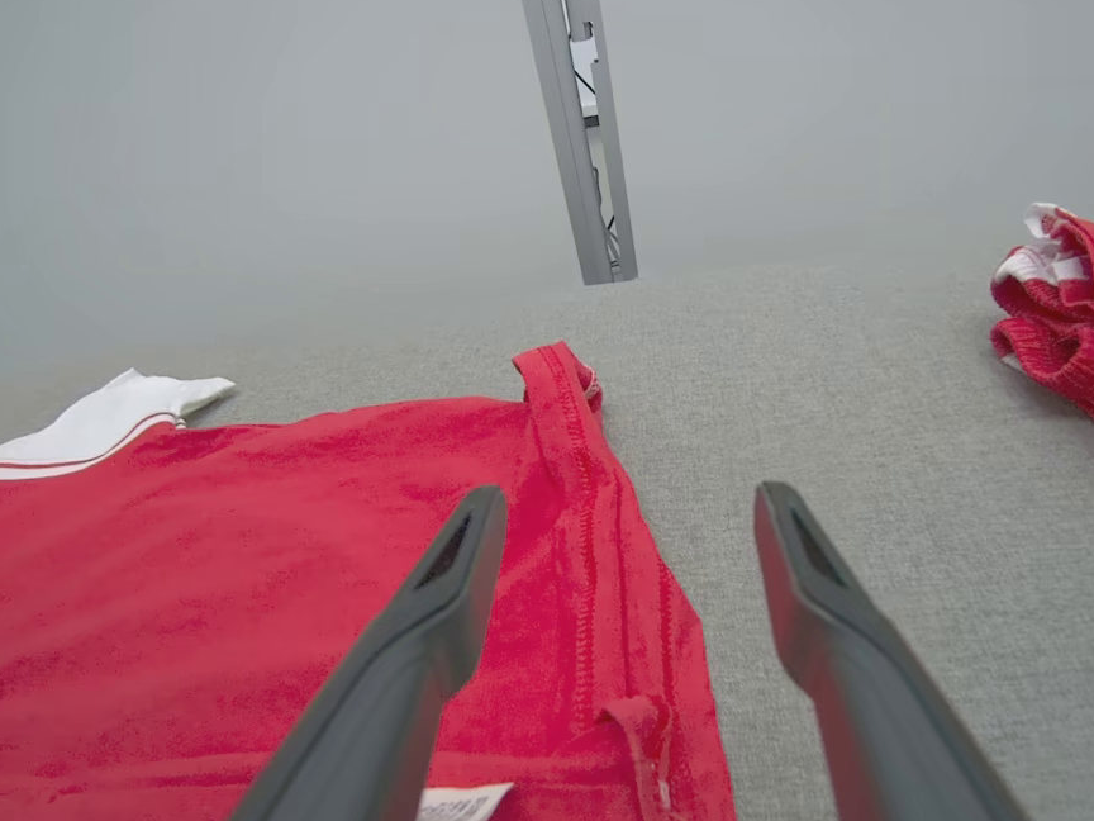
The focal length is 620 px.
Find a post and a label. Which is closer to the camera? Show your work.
Post: pixel (571, 105), depth ≈ 66.6 cm
Label: pixel (461, 812), depth ≈ 14.2 cm
Comparison: 14.2 < 66.6
Closer: label
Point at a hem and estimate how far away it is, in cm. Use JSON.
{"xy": [584, 511], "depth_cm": 22.4}
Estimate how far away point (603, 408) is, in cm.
30.3
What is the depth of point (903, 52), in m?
0.618
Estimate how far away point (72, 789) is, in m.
0.179
